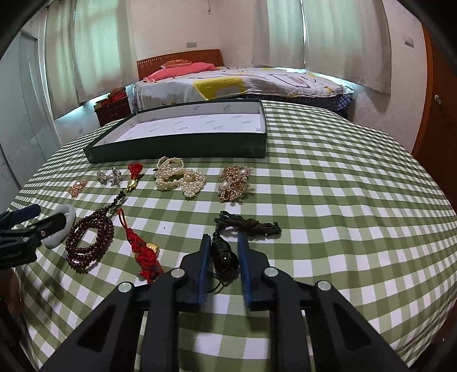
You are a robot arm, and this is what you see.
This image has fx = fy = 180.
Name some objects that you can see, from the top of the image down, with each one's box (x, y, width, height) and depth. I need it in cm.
bed: [133, 50, 221, 66]; 80.7 cm
wooden nightstand: [95, 95, 37, 32]; 169.9 cm
dark green box: [84, 99, 183, 64]; 30.3 cm
pearl necklace: [154, 156, 52, 42]; 19.1 cm
red knotted cord charm: [128, 163, 15, 17]; 20.6 cm
silver brooch: [109, 166, 13, 20]; 20.7 cm
silver brooch: [97, 170, 11, 15]; 21.5 cm
gold hair clip: [69, 180, 19, 18]; 20.8 cm
dark red bead bracelet: [66, 190, 60, 83]; 11.7 cm
red knotted cord charm: [117, 208, 46, 76]; 11.4 cm

